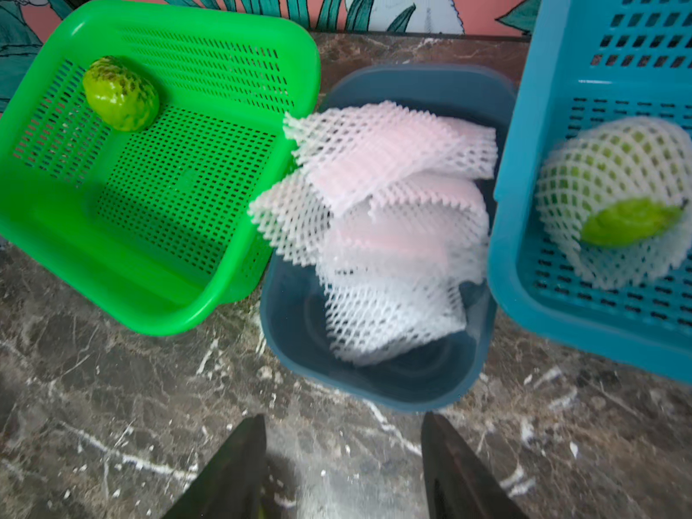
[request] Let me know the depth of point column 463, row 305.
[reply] Around 22.8 centimetres.
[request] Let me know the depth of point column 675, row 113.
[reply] Around 24.5 centimetres.
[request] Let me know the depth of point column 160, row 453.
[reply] Around 28.7 centimetres.
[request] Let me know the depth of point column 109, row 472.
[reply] Around 29.6 centimetres.
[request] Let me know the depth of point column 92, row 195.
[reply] Around 39.4 centimetres.
